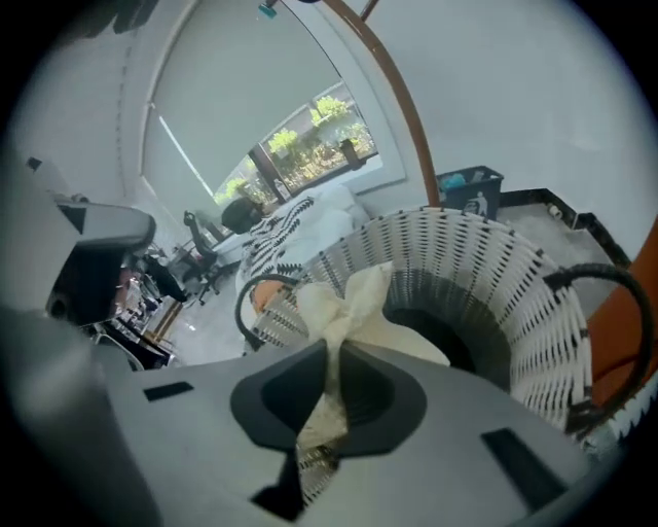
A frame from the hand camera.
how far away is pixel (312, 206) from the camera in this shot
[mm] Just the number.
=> 635
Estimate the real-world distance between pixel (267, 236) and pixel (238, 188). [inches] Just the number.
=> 39.2
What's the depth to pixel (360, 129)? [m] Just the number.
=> 0.813
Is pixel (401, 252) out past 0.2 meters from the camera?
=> Yes.
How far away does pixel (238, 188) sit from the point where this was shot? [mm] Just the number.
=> 1376
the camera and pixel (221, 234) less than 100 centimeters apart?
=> No.
